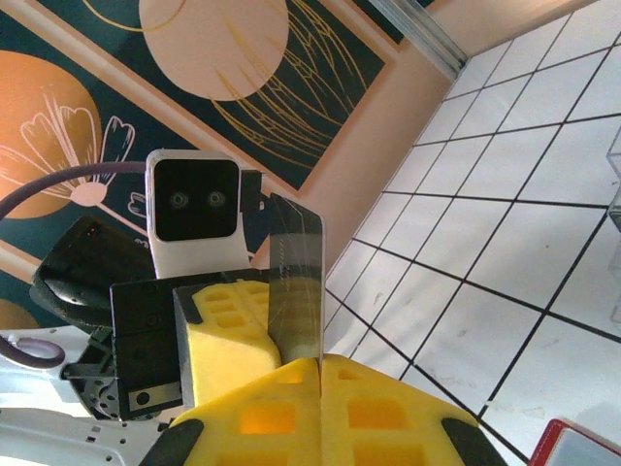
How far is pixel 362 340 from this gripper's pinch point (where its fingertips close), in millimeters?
409

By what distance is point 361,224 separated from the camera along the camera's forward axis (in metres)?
0.682

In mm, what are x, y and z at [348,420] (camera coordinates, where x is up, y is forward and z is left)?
(-30, 63, -6)

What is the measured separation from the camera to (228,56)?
672 mm

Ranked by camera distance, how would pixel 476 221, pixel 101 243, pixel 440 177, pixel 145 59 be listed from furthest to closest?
pixel 145 59
pixel 440 177
pixel 476 221
pixel 101 243

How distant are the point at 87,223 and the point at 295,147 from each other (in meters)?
0.516

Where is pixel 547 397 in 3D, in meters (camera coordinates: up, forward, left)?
(-0.112, 0.264, -0.165)

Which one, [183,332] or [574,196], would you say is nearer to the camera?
[183,332]

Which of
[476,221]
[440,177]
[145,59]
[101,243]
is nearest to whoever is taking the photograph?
[101,243]

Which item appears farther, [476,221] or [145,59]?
[145,59]

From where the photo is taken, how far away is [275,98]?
70.1cm

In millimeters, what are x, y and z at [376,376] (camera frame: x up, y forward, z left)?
(-28, 78, -14)

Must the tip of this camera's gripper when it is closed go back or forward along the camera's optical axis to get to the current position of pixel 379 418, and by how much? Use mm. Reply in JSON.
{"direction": "back", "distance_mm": 23}

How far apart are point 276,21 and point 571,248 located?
60.8 centimetres

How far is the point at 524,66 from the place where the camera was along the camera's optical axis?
1.735ft

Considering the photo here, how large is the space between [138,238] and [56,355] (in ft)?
1.312

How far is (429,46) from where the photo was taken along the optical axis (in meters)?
0.746

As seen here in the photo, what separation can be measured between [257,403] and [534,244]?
0.351 m

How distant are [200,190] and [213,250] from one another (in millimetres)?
32

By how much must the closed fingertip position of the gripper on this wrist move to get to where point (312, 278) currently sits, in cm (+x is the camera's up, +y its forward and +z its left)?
(2.4, 0.1, 0.1)

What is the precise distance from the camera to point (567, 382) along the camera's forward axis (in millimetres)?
259

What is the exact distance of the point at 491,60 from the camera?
24.49 inches

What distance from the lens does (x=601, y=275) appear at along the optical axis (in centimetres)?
28.1

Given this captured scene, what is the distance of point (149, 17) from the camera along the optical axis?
63.6 cm

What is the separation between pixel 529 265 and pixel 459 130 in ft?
1.017

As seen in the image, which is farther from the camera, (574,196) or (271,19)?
(271,19)

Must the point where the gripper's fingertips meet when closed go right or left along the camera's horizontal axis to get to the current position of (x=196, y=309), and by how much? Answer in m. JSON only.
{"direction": "left", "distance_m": 0.047}
